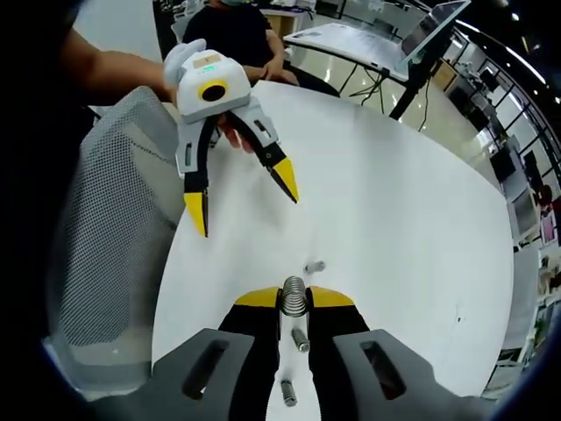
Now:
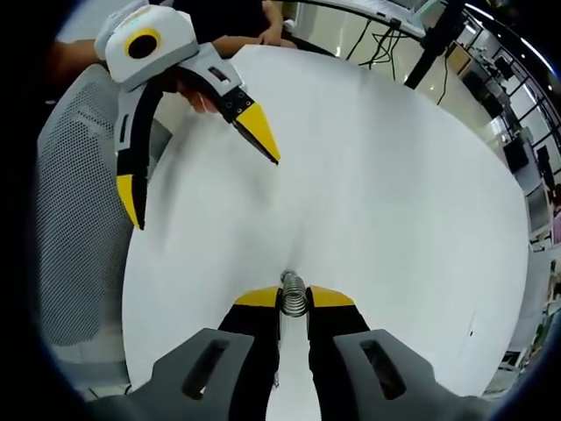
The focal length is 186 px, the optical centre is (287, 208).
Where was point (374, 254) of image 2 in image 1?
[369, 250]
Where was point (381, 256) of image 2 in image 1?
[374, 252]
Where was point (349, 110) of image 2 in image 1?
[347, 144]
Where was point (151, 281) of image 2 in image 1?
[194, 278]
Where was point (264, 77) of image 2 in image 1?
[280, 115]
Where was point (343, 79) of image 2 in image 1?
[342, 117]
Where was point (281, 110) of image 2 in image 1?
[297, 145]
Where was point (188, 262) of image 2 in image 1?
[232, 260]
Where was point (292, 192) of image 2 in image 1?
[310, 207]
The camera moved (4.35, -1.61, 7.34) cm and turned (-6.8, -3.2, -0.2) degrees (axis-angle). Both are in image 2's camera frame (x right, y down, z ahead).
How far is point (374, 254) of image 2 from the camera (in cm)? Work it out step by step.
Match in image 1: (369, 250)
Lens distortion: too large to triangulate
Depth: about 18.0 cm
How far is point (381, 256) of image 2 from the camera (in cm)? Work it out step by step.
Match in image 1: (374, 252)
Lens distortion: too large to triangulate
Depth: about 18.0 cm
